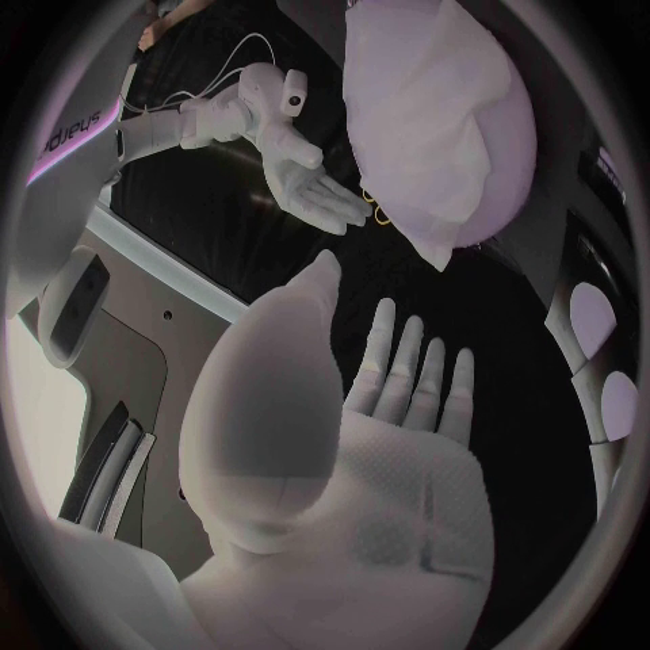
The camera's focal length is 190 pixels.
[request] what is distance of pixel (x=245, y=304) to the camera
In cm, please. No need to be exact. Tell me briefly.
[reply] Roughly 149 cm.
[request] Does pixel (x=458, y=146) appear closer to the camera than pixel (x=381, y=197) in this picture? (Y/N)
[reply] Y.
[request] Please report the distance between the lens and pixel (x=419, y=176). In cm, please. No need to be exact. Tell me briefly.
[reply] That's 9 cm.
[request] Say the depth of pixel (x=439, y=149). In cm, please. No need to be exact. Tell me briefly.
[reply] 7 cm.
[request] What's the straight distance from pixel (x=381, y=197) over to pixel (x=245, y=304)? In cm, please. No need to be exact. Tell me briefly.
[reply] Approximately 155 cm.
